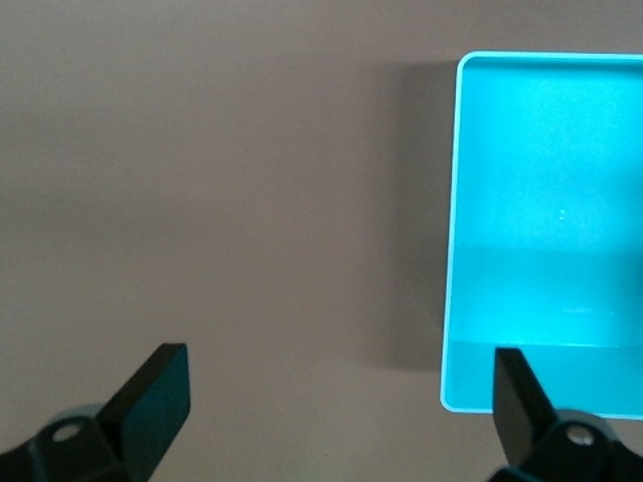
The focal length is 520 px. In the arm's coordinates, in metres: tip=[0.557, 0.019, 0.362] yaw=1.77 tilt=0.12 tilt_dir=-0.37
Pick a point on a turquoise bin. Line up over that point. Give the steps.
Turquoise bin: pixel (606, 177)
Where the gripper would land: (388, 150)
Offset right in the picture ≈ 0.213 m
Offset up in the picture ≈ -0.026 m
Picture right, in the arm's axes = (cos(yaw), sin(yaw)) = (cos(1.77), sin(1.77)) = (-0.198, 0.980)
Picture up, in the arm's axes = (-sin(yaw), cos(yaw)) = (-0.980, -0.198)
Move = offset right × picture right + offset up × picture up = 0.213 × (-0.198, 0.980) + (-0.026) × (-0.980, -0.198) = (-0.017, 0.214) m
New position = tip + move = (0.557, 0.019) + (-0.017, 0.214) = (0.540, 0.233) m
Distance to move = √((-0.017)² + 0.214²) = 0.215 m
Lined up before the move (within 0.02 m)? 0.215 ≥ 0.02, so no
